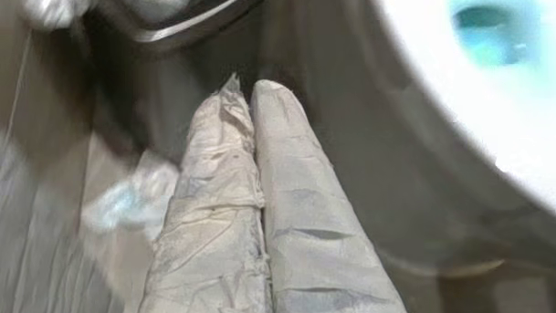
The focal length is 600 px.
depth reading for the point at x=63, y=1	0.568m
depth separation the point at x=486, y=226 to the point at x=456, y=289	0.307m
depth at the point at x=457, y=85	0.418m
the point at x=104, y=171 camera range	0.808m
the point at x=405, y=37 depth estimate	0.435m
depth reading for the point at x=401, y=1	0.450m
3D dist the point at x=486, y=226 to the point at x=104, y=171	0.527m
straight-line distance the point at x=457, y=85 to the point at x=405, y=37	0.050m
